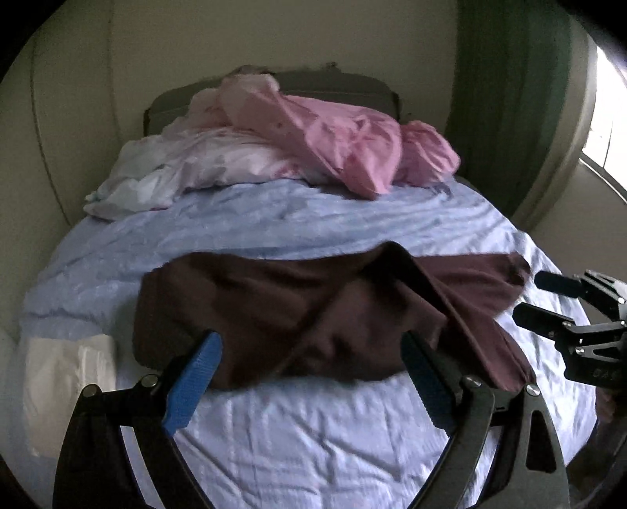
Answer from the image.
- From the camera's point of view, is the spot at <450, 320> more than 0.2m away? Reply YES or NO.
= YES.
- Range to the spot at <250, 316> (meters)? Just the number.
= 0.358
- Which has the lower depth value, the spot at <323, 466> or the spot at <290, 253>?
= spot at <323, 466>
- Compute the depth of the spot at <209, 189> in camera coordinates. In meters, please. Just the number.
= 0.631
